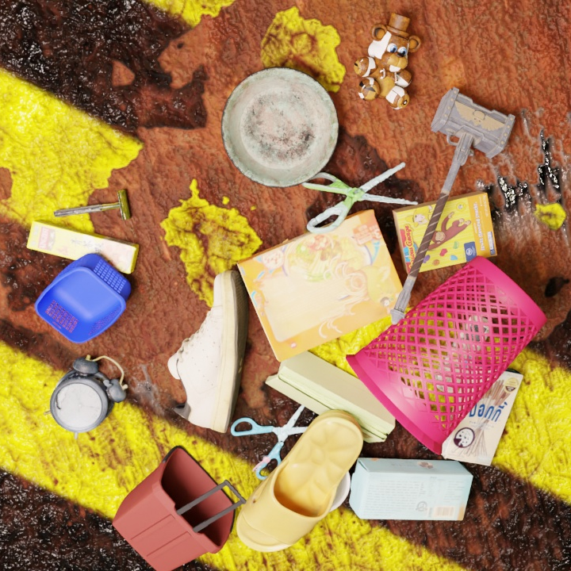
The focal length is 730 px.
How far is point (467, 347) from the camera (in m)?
1.062
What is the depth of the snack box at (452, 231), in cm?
102.2
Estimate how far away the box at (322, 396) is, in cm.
105.3
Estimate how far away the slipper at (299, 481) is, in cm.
103.2
